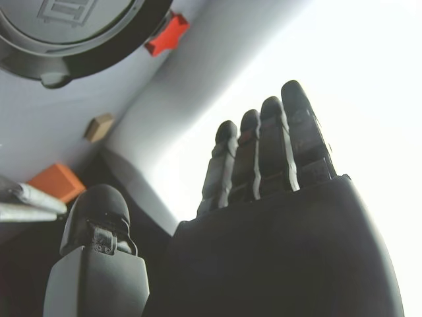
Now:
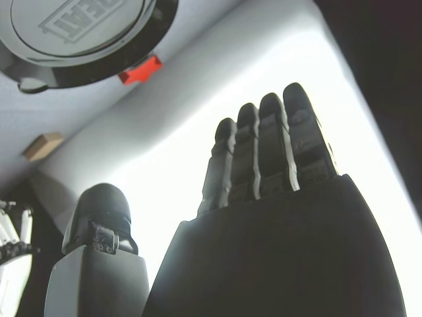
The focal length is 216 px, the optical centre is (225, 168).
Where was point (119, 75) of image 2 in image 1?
[145, 46]
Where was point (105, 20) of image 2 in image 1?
out of view
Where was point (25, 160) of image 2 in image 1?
[88, 142]
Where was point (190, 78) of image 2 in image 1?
[224, 34]
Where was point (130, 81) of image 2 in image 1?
[158, 51]
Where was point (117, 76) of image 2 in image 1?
[142, 48]
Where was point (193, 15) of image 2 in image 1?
out of view
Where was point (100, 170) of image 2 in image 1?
[152, 145]
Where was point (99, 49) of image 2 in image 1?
[112, 24]
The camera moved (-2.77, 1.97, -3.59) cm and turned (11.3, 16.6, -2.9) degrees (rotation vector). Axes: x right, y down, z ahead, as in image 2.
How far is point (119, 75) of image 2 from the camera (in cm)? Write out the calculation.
In image 1: (145, 46)
Lens distortion: small
Without the rotation = (145, 46) rotated by (-11.3, -16.6, 2.9) degrees = (81, 78)
Parallax in x = 81 - 119 = -38 px
Pixels from centre = 81 - 225 = -144 px
Depth = (focal length × move right - pixels from centre × move ahead) / parallax = (216 × (-2.77) - (-144) × (-3.59)) / (-38) = (-598.32 - 516.96) / (-38) = -1115.28 / (-38) = 29.3 cm
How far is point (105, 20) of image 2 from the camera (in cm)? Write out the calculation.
In image 1: out of view, so can't triangulate
Estimated depth ≈ 19.7 cm
